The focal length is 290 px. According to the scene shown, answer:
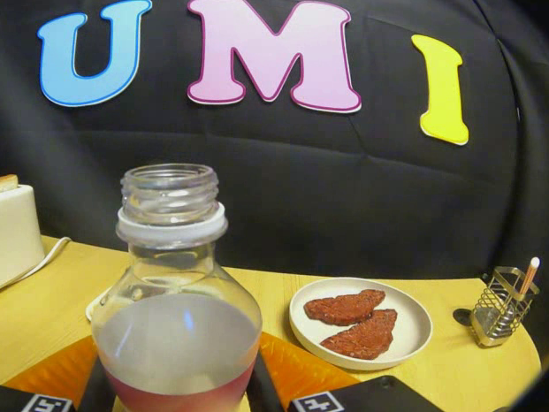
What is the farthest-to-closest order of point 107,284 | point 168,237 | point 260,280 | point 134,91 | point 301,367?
point 134,91 > point 260,280 > point 107,284 > point 301,367 > point 168,237

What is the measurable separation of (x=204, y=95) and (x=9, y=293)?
0.536 m

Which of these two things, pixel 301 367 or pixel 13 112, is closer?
pixel 301 367

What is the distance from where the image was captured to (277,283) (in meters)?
0.445

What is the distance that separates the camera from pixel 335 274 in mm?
615

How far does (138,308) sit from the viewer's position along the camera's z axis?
8.0 cm

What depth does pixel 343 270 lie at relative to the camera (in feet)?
2.017

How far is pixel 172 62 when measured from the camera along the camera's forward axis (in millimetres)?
496

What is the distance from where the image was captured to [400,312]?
1.195ft

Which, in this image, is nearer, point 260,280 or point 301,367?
point 301,367

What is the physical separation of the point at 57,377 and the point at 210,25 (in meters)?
0.658

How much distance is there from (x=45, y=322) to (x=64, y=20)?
779mm

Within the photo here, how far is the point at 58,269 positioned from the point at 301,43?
681 millimetres

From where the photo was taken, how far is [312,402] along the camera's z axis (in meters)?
0.072

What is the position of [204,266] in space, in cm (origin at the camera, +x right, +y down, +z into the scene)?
(-2.2, 2.3, 9.0)

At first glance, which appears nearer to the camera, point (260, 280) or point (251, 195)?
point (260, 280)

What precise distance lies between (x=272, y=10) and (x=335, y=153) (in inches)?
14.68

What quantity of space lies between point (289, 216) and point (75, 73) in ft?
1.963

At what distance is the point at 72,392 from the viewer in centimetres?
6.2

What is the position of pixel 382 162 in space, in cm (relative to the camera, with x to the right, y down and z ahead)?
(22.9, -10.0, 56.8)

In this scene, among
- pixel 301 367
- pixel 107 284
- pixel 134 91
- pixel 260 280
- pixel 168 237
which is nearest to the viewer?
pixel 168 237

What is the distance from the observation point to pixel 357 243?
60.1 centimetres

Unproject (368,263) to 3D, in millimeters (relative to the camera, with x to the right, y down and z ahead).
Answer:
(215, 140, 614)
